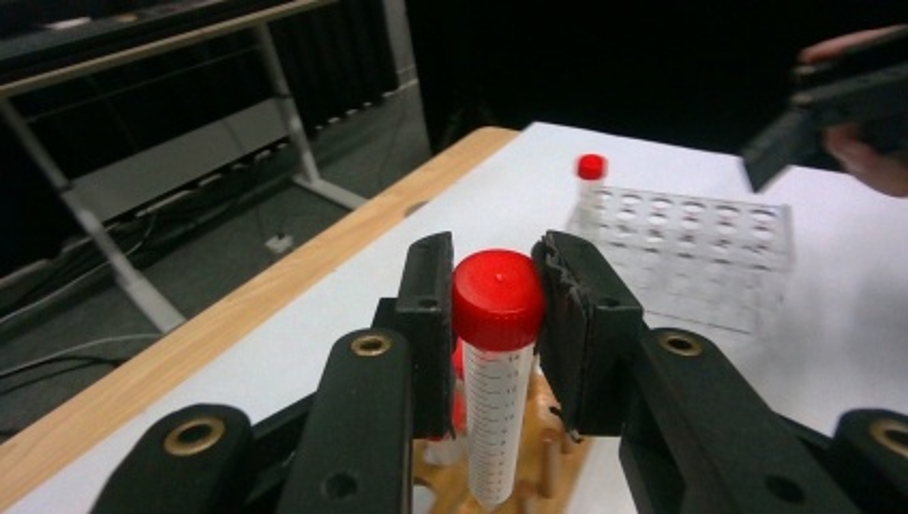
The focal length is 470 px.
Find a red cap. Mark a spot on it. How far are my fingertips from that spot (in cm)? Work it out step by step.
Where the fingertips would meet: at (493, 288), depth ≈ 11.4 cm
Red cap: at (500, 300), depth ≈ 8.8 cm
Ahead = object depth - fingertip depth = 8.8 - 11.4 = -2.6 cm
Right of the fingertips ≈ -0.1 cm
Down from the fingertips ≈ 0.1 cm
Total distance = sqrt(ahead^2 + right^2 + down^2) = sqrt((-2.6)^2 + (-0.1)^2 + 0.1^2) = 2.6 cm
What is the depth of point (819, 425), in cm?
29.1
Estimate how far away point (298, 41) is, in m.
2.16
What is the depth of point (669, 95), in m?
1.04
